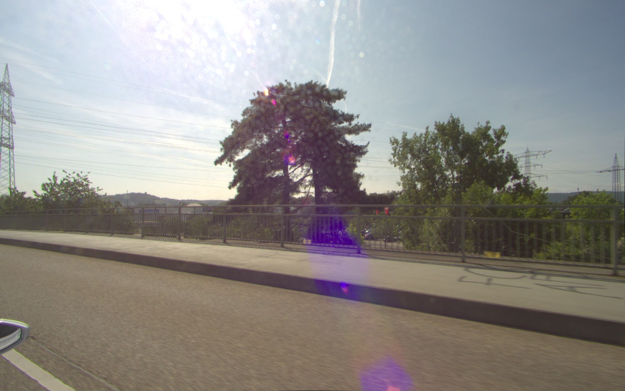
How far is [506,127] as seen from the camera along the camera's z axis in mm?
35364

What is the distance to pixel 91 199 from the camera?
3663 centimetres

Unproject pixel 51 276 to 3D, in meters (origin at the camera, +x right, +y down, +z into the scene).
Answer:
(-5.57, 1.53, 6.82)

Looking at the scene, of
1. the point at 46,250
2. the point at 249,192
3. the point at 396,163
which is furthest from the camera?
the point at 396,163

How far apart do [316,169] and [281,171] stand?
245cm

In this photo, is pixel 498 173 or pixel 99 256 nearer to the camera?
pixel 99 256

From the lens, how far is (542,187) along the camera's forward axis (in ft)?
146

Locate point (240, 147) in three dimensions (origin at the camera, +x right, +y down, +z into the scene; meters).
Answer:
(-3.75, -2.67, 16.57)

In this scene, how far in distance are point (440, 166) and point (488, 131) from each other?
9942mm

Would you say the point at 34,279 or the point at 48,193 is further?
the point at 48,193

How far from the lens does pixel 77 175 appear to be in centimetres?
3691

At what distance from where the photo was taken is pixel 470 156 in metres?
40.2

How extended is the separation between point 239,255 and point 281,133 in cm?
1199

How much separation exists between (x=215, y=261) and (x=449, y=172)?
4281 cm

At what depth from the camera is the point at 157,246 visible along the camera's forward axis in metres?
9.90

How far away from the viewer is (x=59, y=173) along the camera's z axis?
36.9 m

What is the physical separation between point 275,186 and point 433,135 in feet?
109

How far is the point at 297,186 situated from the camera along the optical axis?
64.0ft

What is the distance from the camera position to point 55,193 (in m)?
33.4

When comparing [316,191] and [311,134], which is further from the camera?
[316,191]

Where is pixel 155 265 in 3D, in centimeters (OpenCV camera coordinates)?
(-389, 152, 789)

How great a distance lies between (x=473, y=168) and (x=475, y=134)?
12.6ft

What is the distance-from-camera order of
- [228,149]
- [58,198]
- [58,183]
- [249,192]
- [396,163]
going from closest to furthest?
[249,192]
[228,149]
[58,198]
[58,183]
[396,163]
